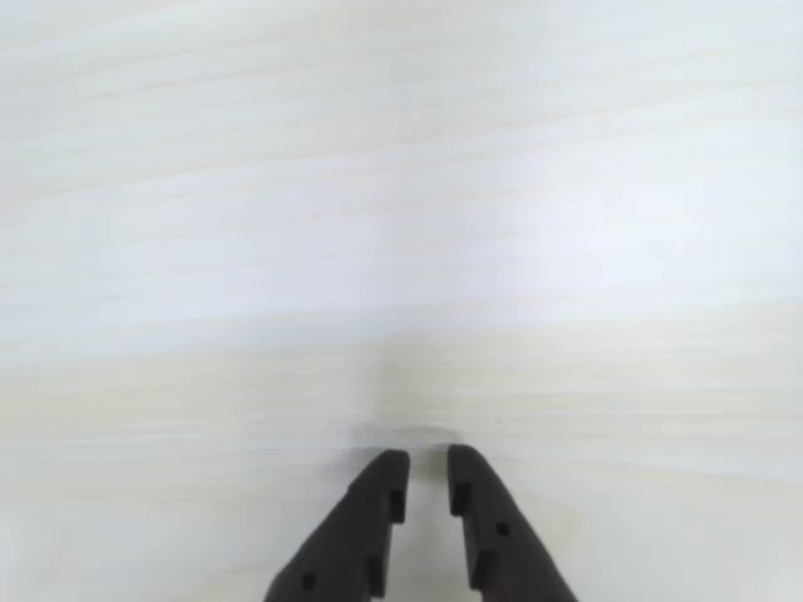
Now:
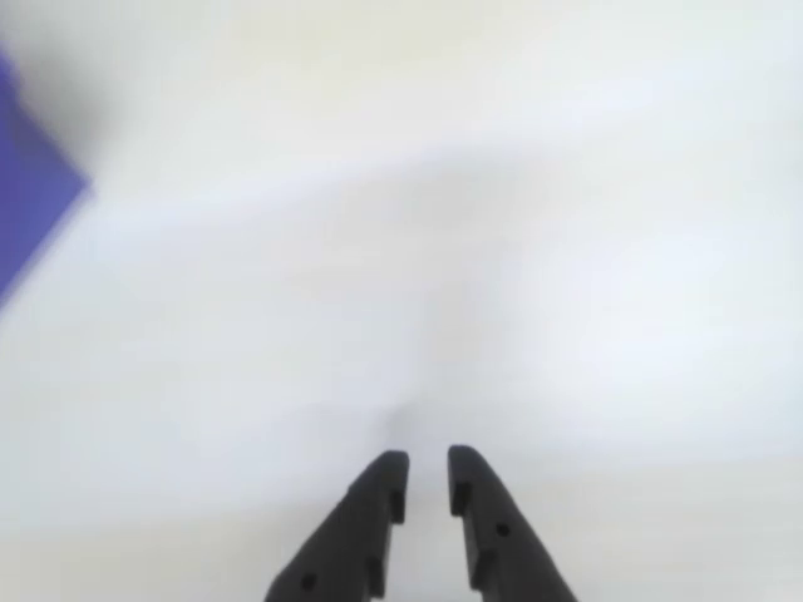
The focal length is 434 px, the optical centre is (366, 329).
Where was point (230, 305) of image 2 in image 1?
[179, 101]
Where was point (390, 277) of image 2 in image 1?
[392, 68]
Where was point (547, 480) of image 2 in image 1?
[558, 324]
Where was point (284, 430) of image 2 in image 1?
[255, 263]
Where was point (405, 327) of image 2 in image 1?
[408, 138]
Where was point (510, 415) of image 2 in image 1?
[525, 250]
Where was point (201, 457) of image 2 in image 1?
[157, 291]
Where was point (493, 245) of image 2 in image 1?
[531, 26]
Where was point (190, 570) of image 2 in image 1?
[153, 410]
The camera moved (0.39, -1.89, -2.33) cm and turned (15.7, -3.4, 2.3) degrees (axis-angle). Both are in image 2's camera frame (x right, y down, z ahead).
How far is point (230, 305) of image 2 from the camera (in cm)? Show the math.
Match in image 1: (179, 101)
Lens distortion: small
Without the rotation = (179, 101) rotated by (-15.7, 3.4, -2.3) degrees = (219, 246)
Shift in y = 246 - 305 = -59 px
Pixels from centre = 246 - 329 = -83 px
Depth = (focal length * move down - pixels from centre * move ahead) / shift = (434 * (-1.89) - (-83) * (-2.33)) / (-59) = (-820.26 - 193.39) / (-59) = -1013.65 / (-59) = 17.2 cm
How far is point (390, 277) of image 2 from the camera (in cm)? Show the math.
Match in image 1: (392, 68)
Lens distortion: small
Without the rotation = (392, 68) rotated by (-15.7, 3.4, -2.3) degrees = (407, 208)
Shift in y = 208 - 277 = -69 px
Pixels from centre = 208 - 329 = -121 px
Depth = (focal length * move down - pixels from centre * move ahead) / shift = (434 * (-1.89) - (-121) * (-2.33)) / (-69) = (-820.26 - 281.93) / (-69) = -1102.19 / (-69) = 16.0 cm
